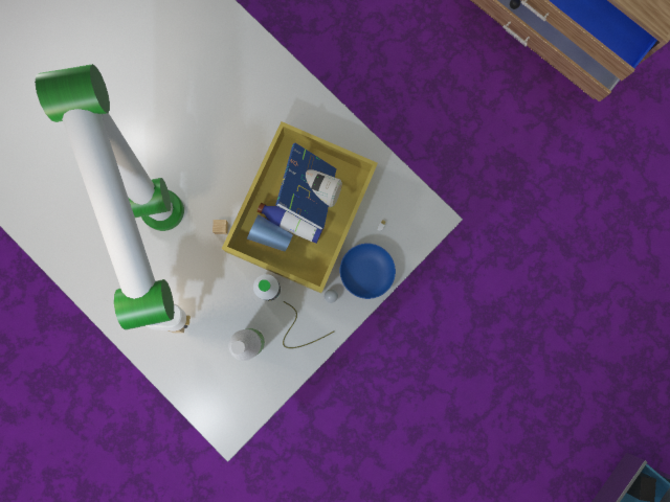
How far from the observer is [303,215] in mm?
1337

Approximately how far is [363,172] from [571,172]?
4.181 ft

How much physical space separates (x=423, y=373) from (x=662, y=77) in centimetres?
178.5

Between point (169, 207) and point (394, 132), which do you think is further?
point (394, 132)

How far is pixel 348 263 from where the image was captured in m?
1.485

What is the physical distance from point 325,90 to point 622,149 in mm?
1566

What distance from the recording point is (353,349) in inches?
85.79

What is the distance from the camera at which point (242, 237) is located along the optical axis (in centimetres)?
148.9

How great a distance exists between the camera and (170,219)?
1.453m

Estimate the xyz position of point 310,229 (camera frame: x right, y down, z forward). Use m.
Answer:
(-0.069, -0.060, 1.442)

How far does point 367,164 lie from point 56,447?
1.699m

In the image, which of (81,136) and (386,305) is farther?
(386,305)

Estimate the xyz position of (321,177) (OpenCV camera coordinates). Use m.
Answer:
(-0.035, -0.200, 1.393)

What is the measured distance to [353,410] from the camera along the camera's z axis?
2.146 m

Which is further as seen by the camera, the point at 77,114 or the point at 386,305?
the point at 386,305

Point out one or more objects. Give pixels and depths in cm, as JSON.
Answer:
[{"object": "bowl", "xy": [367, 271], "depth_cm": 149.4}, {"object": "book", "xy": [299, 189], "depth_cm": 136.2}, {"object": "bottle", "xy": [246, 343], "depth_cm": 120.3}]

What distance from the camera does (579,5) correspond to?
6.568ft

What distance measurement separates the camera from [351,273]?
4.889ft
